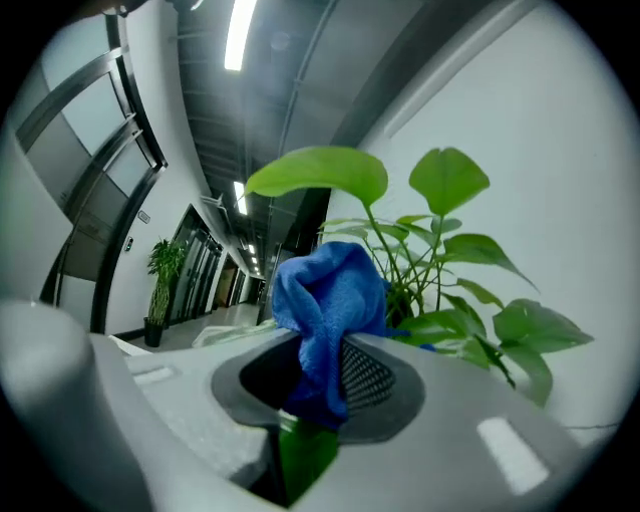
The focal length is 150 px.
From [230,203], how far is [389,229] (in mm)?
4318

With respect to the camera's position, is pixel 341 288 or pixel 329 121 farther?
pixel 329 121

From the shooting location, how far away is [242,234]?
4719 millimetres

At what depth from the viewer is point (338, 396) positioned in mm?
85

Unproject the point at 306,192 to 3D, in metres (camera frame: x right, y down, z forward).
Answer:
(-0.227, -1.063, 2.412)

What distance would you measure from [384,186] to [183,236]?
3.738 m

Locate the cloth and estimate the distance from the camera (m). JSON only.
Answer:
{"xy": [329, 295], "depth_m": 0.103}

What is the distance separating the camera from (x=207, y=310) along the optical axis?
12.464 feet

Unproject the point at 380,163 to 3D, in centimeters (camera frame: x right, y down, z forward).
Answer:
(5.6, -8.7, 12.3)

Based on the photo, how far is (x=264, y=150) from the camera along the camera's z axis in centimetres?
205.4

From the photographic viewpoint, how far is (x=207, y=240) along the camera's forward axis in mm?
3649

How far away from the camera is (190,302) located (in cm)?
327.6

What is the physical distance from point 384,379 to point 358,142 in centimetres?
232.5

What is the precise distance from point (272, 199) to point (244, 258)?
2.741 meters

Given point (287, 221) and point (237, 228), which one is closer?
point (287, 221)

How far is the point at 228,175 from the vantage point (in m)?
2.611

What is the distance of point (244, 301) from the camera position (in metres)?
4.087

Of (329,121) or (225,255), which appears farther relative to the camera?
(225,255)
